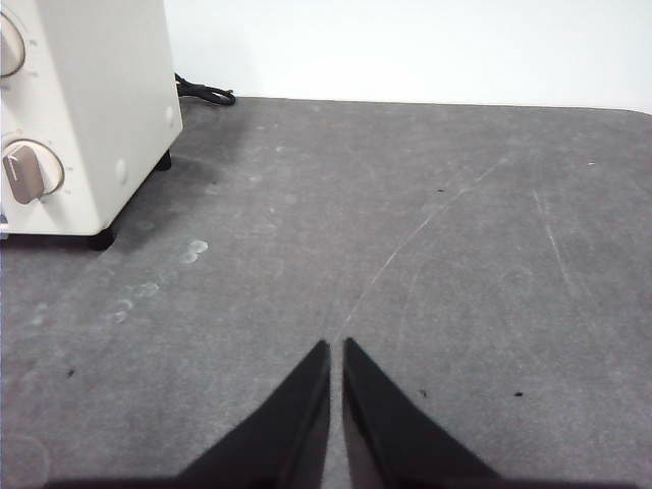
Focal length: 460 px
In terms of depth, which comes first from the camera: point (184,295) or point (362,160)? Point (184,295).
How much distance separates the camera from point (267,300)? In m, please. 0.31 m.
How far away from the viewer does point (330,445) sit? In m, please. 0.23 m.
Compared with point (475,276), is point (596,456) farther from the camera? No.
At what distance from the camera does point (417,364) appear? In m, please. 0.27 m.
